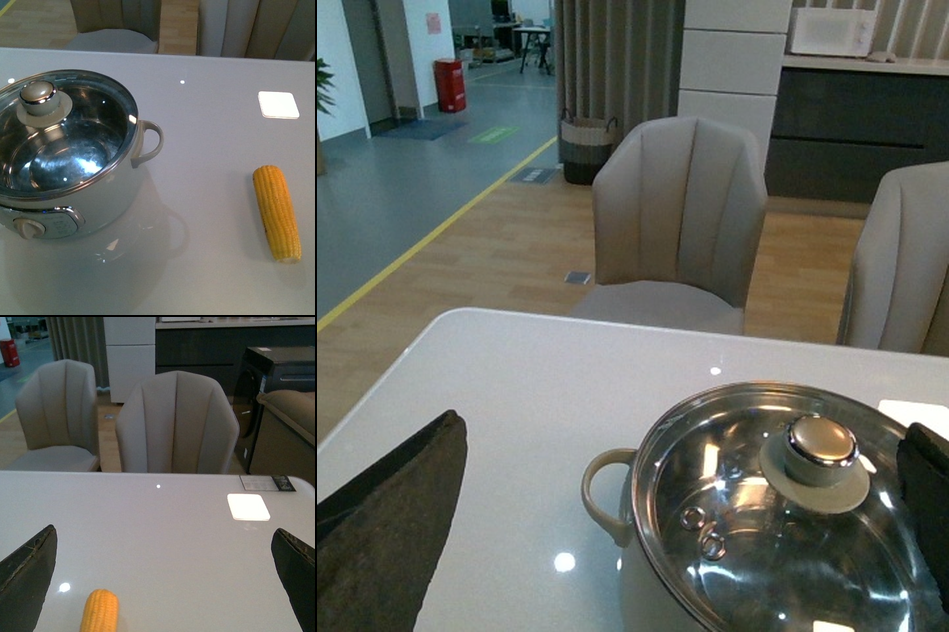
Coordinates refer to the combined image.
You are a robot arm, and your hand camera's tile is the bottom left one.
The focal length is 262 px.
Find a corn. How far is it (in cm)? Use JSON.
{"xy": [100, 611], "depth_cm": 37.2}
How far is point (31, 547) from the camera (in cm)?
8.4
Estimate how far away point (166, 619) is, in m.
0.417
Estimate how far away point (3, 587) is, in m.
0.068
